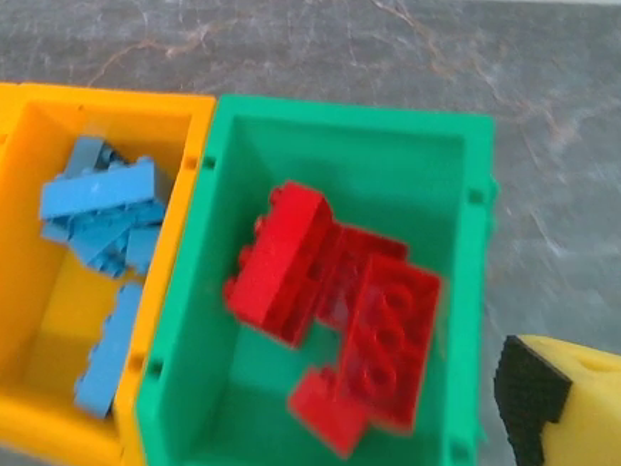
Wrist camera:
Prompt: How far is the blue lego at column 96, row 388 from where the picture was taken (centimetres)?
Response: 27.0 centimetres

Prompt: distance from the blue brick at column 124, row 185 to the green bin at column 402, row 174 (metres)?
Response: 0.134 metres

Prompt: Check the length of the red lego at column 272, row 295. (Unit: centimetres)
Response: 6.5 centimetres

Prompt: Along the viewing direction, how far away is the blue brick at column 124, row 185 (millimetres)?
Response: 275 millimetres

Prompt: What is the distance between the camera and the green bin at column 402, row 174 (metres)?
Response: 0.261 metres

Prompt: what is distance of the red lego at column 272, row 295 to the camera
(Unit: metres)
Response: 0.241 metres

